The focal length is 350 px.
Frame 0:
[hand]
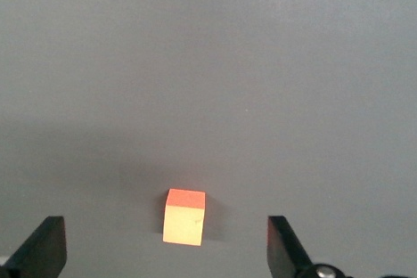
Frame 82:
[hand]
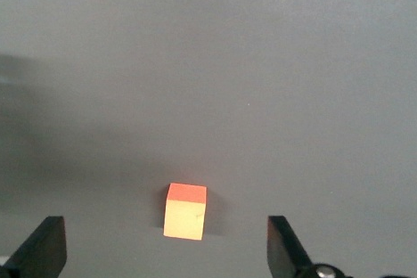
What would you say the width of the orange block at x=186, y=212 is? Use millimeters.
60
